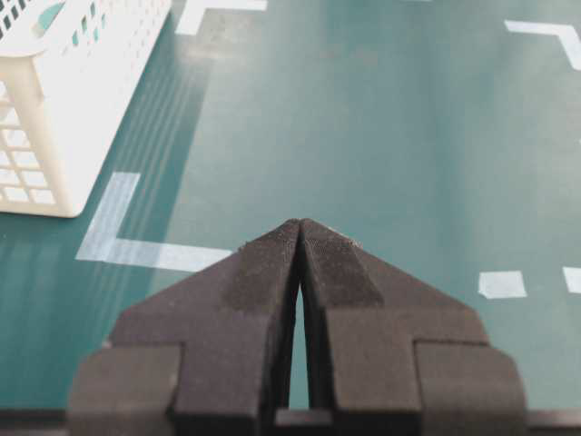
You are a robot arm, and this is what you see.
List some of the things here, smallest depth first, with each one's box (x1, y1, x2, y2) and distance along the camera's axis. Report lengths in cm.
- white plastic basket: [0, 0, 171, 217], 29.8 cm
- teal object: [0, 0, 581, 409], 40.9 cm

